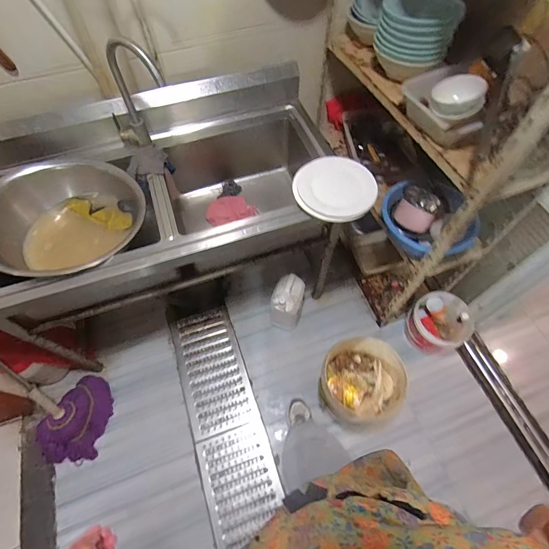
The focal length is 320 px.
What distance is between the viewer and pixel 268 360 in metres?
1.529

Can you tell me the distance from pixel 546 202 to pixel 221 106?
42.68 inches

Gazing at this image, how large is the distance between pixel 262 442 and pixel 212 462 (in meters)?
0.217

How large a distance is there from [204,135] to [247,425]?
1203 mm

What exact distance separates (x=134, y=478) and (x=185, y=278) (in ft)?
2.880

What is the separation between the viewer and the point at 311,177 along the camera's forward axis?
39.61 inches

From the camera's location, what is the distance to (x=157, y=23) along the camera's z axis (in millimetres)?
1009

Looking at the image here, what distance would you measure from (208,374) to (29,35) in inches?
53.68

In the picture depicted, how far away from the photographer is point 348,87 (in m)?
1.531

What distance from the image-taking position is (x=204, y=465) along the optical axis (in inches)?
52.56

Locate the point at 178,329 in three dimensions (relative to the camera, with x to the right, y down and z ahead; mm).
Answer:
(-473, 271, 1594)

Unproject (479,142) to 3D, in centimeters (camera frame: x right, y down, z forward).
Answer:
(51.8, -33.3, 82.1)

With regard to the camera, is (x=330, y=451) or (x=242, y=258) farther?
(x=242, y=258)

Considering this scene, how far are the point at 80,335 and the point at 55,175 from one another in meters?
0.800

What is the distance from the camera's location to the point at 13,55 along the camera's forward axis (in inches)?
39.63

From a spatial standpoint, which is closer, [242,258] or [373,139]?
[242,258]

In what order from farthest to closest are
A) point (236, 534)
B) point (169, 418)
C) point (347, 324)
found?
point (347, 324) > point (169, 418) > point (236, 534)

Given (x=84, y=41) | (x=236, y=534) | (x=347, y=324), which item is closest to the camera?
(x=84, y=41)

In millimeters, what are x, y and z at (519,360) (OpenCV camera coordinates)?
(1260, 441, 1673)

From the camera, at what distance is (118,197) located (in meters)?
1.153

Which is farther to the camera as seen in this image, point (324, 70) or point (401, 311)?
point (401, 311)

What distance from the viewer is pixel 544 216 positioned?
968mm

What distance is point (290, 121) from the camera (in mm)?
1205
